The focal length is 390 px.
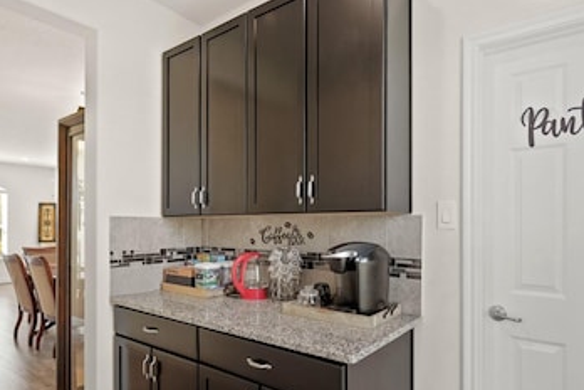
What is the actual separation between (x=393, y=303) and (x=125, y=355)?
1.54 m

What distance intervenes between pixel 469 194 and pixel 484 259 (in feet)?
0.96

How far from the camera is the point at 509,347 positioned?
1622 mm

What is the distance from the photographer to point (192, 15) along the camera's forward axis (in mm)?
2807

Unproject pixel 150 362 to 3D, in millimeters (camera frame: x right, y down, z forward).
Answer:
(-743, 882, 2005)

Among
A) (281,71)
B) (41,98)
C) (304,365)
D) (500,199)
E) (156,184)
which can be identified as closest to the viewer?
(304,365)

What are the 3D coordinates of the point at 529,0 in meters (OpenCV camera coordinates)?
(0.96, -0.78, 1.64)

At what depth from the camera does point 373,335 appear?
150 cm

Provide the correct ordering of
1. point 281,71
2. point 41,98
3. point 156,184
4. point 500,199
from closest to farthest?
point 500,199 → point 281,71 → point 156,184 → point 41,98

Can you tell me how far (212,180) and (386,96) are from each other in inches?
45.0

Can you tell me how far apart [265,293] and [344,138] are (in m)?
1.04

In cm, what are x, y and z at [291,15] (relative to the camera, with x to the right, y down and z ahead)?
(0, -87, 198)

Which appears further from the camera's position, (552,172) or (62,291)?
(62,291)

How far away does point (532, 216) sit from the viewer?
5.25 feet

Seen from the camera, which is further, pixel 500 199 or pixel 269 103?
pixel 269 103

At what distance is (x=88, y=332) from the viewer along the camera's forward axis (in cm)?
226

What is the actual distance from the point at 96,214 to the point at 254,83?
3.87 feet

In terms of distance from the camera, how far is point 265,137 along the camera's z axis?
81.7 inches

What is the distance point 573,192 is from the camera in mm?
1517

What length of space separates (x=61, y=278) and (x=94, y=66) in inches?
59.2

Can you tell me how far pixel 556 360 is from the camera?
1.52m

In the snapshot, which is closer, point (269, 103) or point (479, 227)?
point (479, 227)

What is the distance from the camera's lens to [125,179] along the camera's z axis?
2.43 meters
